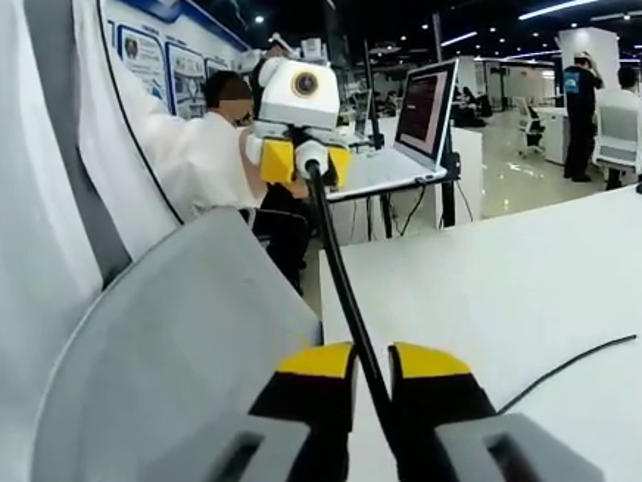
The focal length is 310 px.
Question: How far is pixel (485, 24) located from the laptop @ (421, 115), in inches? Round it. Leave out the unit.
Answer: 199

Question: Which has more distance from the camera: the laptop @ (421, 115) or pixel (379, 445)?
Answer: laptop @ (421, 115)

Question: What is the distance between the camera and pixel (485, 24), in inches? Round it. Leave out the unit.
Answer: 145

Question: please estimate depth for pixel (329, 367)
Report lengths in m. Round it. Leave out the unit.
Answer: 0.09

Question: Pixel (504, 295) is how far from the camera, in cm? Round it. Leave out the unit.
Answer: 43

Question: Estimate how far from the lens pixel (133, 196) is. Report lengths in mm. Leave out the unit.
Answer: 287

